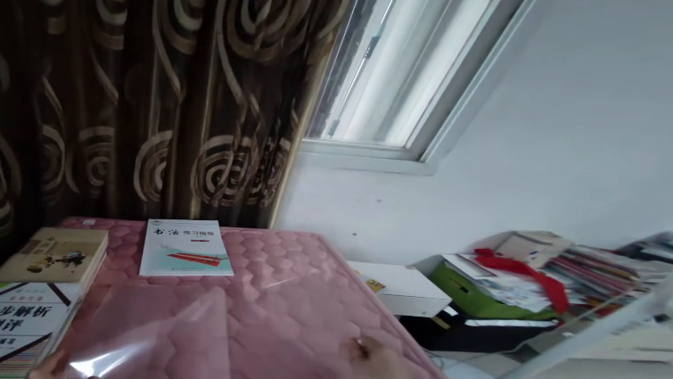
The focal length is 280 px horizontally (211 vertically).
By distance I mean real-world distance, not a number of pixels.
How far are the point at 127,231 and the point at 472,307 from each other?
1.454 m

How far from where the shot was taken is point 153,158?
2.044 ft

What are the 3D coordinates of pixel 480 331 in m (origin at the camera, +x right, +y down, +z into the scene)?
(0.574, 0.797, 1.448)

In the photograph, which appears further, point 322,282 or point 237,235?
point 237,235

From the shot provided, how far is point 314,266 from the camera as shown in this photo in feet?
2.388

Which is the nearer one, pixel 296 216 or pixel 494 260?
pixel 296 216

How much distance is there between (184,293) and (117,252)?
0.235 m

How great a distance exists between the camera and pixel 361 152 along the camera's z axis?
110.0 cm

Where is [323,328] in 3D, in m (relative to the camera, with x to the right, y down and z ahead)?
(-0.009, 0.331, 0.511)

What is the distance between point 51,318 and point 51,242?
9.99 inches

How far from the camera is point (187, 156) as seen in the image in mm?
724

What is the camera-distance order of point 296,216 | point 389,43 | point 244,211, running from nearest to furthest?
point 244,211 → point 296,216 → point 389,43

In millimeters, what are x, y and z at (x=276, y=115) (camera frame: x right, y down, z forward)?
(-140, -243, 747)

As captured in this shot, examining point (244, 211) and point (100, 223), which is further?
point (244, 211)

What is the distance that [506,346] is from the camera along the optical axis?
1509 mm

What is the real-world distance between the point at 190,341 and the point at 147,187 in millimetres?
523

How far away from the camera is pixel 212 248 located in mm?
656

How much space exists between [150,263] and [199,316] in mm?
214

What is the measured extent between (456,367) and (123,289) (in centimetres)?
150.8

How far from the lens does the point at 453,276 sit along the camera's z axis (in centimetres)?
153.8

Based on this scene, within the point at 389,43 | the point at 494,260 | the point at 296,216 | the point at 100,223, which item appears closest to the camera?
the point at 100,223

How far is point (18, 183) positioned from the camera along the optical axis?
1.246 ft

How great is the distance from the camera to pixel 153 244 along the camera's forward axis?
59.2 cm
